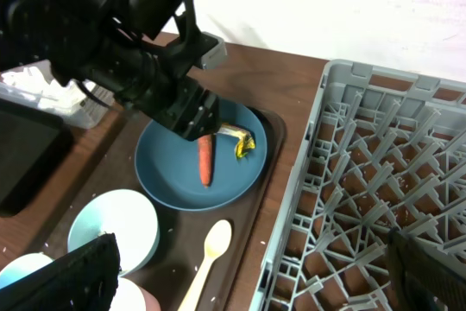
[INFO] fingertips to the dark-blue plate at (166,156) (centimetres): 39.6
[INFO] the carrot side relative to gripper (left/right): left
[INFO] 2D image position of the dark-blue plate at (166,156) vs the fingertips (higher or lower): higher
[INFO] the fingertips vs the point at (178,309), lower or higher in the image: higher
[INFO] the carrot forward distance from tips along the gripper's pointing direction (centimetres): 33.8
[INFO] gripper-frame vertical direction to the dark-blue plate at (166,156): down
